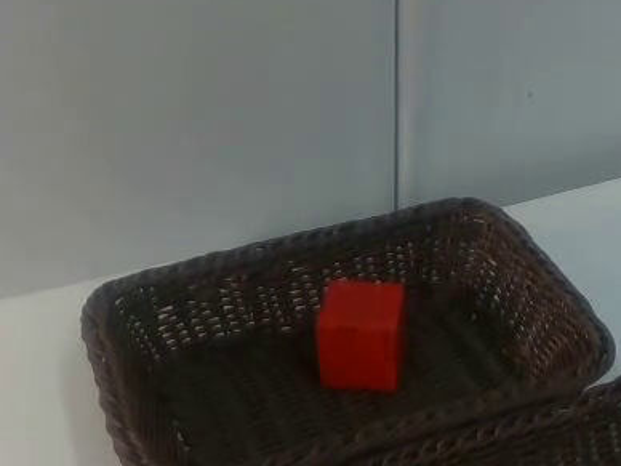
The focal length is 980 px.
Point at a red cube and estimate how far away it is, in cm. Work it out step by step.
Position in the image: (359, 337)
Edges: (355, 390), (361, 281)
Size in the image = √((361 − 355)² + (390 − 281)²) = 109 px
Real size ≈ 6.7 cm
Distance = focal length × real size / size in the image = 980 × 6.7 / 109 = 60.2 cm
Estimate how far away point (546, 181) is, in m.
0.823
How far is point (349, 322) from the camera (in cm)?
58.2
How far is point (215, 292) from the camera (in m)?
0.627
